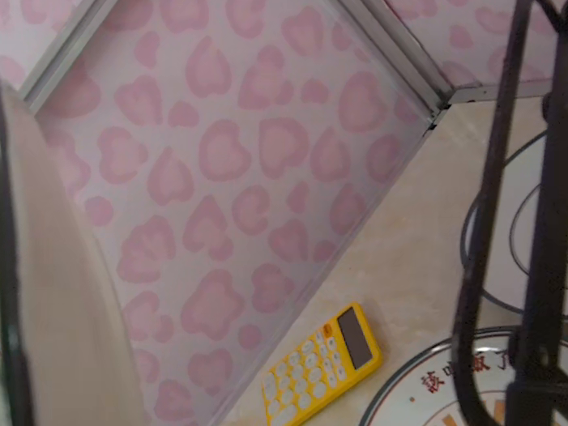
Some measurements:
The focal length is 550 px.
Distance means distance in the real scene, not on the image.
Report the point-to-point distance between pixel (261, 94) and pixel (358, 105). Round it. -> 14 cm
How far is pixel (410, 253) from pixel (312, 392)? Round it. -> 17 cm
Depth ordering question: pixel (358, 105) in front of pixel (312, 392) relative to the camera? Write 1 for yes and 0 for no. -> 0
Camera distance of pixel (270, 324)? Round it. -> 76 cm
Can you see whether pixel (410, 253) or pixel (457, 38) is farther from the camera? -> pixel (457, 38)
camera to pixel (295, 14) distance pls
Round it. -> 71 cm
